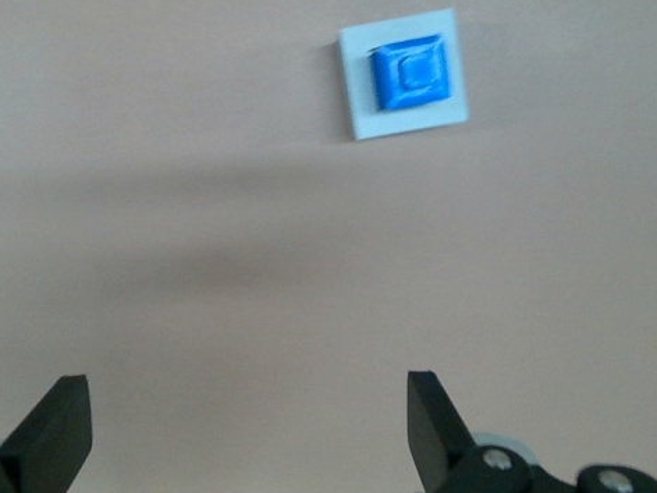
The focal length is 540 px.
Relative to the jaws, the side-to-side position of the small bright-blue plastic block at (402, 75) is 9.7 cm right.
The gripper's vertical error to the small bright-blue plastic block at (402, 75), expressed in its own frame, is 10.3 cm up.
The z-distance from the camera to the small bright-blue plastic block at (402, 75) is 41.3 cm.
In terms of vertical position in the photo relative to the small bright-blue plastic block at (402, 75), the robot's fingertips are further down.
